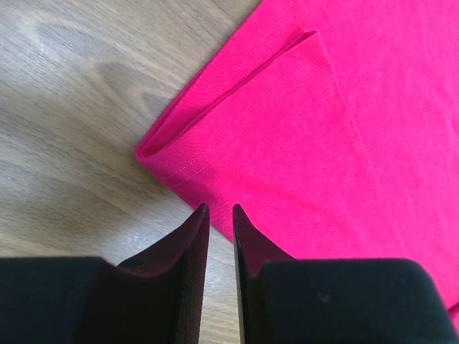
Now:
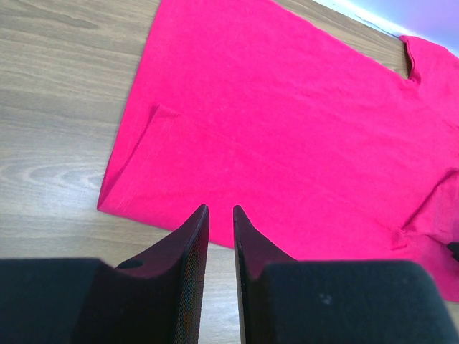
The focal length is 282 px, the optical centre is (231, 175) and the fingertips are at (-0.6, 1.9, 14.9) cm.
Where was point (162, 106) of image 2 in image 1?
[318, 36]
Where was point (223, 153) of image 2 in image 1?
[342, 153]
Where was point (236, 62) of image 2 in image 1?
[421, 30]
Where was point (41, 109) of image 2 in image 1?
out of view
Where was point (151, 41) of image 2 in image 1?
out of view
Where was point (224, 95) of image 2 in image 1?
[383, 70]
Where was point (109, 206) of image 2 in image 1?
[162, 164]
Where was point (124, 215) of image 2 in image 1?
[175, 189]
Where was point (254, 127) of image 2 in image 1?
[389, 138]
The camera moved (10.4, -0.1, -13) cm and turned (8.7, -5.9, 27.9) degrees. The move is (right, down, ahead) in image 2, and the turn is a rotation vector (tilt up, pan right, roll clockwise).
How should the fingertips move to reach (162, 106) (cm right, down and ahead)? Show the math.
In image 1: (318, 36)
Lens distortion: small
With the camera's turn undone = (318, 36) rotated by (-8.7, 5.9, -27.9) degrees = (279, 52)
Parallax in x = 279 - 162 = 117 px
Pixels from centre = 279 - 231 = 48 px
Depth = (focal length * move right - pixels from centre * move ahead) / parallax = (282 * 10.4 - 48 * (-13)) / 117 = (2932.8 - (-624)) / 117 = 3556.8 / 117 = 30.4 cm
Right of the camera = (x - centre x) * depth / focal length = (162 - 231) * 30.4 / 282 = -7.4 cm
Down from the camera = (y - centre y) * depth / focal length = (106 - 175) * 30.4 / 282 = -7.4 cm
Offset = (right, down, depth) - fingertips = (-7.4, -7.4, 30.4) - (-0.6, 1.9, 14.9) = (-6.8, -9.3, 15.5) cm
If I closed now, would that point be between the fingertips? no
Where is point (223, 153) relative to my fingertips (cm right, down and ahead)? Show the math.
In image 1: (342, 153)
Lens distortion: small
With the camera's turn undone = (342, 153) rotated by (-8.7, 5.9, -27.9) degrees = (360, 136)
Parallax in x = 360 - 223 = 137 px
Pixels from centre = 360 - 231 = 129 px
Depth = (focal length * move right - pixels from centre * move ahead) / parallax = (282 * 10.4 - 129 * (-13)) / 137 = (2932.8 - (-1677)) / 137 = 4609.8 / 137 = 33.6 cm
Right of the camera = (x - centre x) * depth / focal length = (223 - 231) * 33.6 / 282 = -1.0 cm
Down from the camera = (y - centre y) * depth / focal length = (153 - 175) * 33.6 / 282 = -2.6 cm
Offset = (right, down, depth) - fingertips = (-1.0, -2.6, 33.6) - (-0.6, 1.9, 14.9) = (-0.4, -4.5, 18.7) cm
If I closed now, would that point be between the fingertips? no
